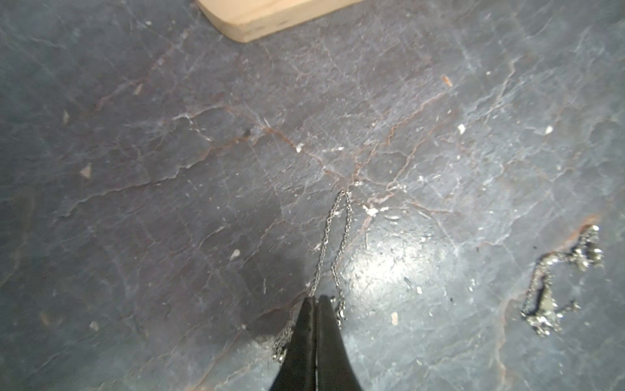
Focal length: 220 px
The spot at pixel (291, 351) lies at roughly 67 millimetres from the camera.
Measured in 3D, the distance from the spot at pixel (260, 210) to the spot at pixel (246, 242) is 16 millimetres.
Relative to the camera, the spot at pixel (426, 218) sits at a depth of 117 millimetres.
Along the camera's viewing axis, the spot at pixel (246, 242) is 108 millimetres out.
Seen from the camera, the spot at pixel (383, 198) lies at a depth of 114 millimetres.
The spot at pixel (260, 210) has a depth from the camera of 108 millimetres.
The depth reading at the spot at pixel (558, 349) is 127 millimetres.
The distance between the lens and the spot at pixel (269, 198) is 109 millimetres.
